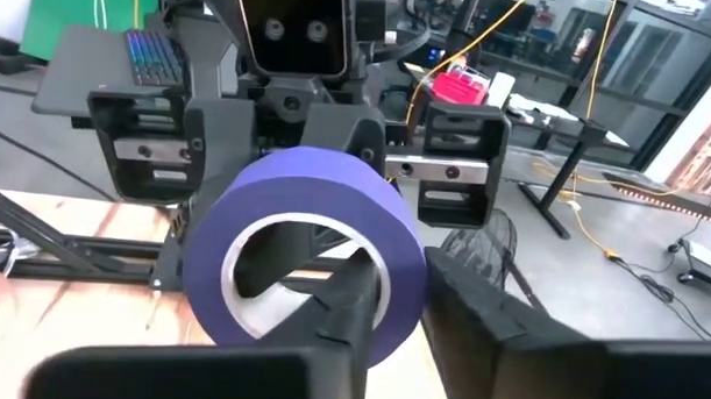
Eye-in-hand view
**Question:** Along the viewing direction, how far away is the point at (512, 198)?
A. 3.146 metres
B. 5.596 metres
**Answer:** A

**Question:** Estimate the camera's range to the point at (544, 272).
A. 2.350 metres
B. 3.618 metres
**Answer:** A

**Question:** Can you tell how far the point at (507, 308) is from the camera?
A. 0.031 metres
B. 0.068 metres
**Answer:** B

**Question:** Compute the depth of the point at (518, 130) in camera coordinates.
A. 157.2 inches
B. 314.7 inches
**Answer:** A

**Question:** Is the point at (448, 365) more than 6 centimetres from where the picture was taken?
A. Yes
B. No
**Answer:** A

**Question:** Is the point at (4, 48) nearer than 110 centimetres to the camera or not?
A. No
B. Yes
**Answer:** A

